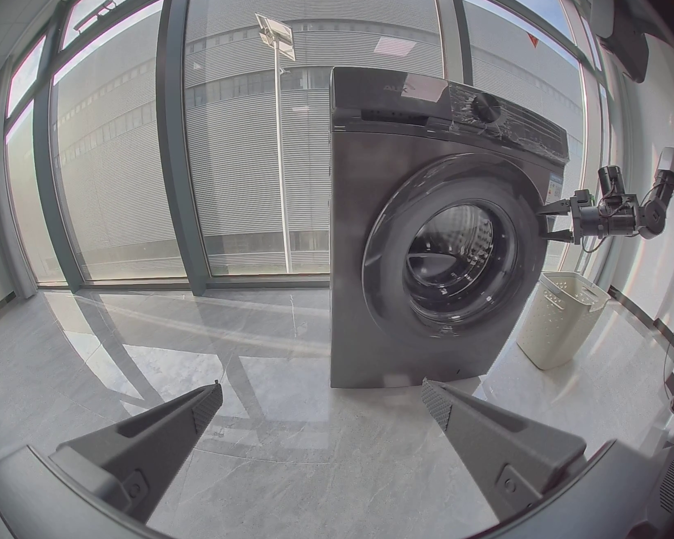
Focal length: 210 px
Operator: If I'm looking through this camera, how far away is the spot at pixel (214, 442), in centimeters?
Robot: About 43.4 cm.
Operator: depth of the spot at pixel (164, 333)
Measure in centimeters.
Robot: I'd say 81.1 cm.
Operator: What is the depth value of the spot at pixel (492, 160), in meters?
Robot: Approximately 0.351 m.
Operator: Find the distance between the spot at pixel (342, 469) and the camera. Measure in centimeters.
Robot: I'd estimate 41.5 cm.
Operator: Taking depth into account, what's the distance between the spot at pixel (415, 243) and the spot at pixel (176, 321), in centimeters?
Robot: It's about 114.5 cm.
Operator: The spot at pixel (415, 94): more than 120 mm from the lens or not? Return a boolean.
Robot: true
